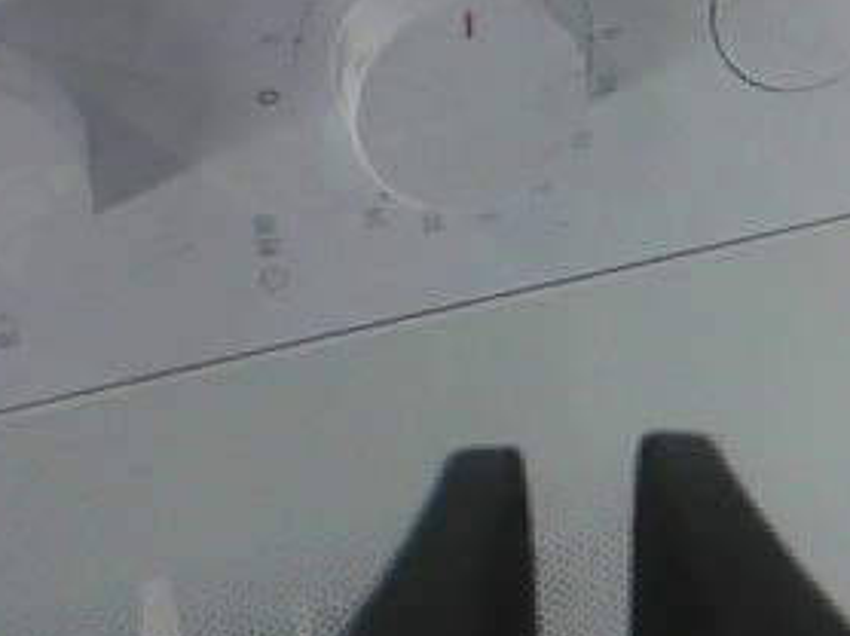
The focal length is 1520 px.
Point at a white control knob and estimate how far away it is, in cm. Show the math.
Pixel: (460, 74)
Endpoints: (365, 161), (545, 0)
Size in pixels = sqrt((545 - 365)^2 + (161 - 0)^2) = 241 px
Real size ≈ 3.6 cm
Depth = focal length * real size / size in pixels = 1520 * 3.6 / 241 = 22.7 cm
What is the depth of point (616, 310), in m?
0.274
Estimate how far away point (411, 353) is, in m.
0.265
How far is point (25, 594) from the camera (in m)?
0.265
